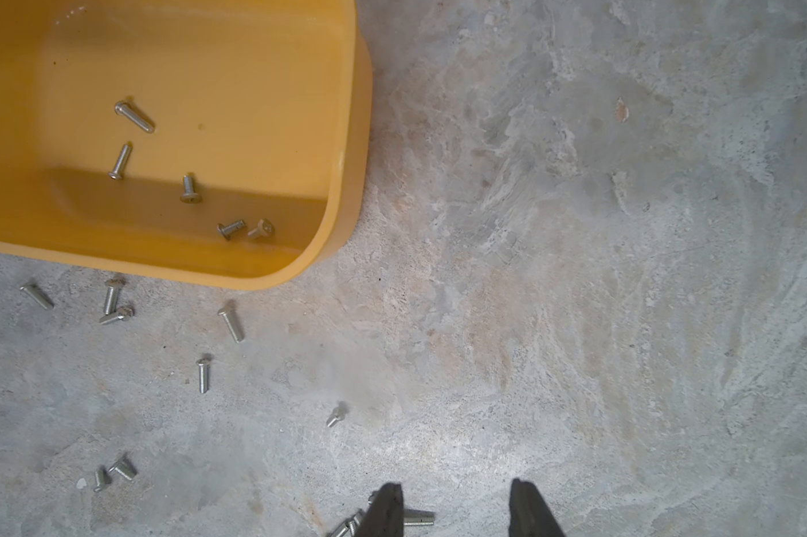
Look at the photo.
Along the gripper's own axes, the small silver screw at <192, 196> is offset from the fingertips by 18 cm to the left, 2 cm up and 19 cm forward.
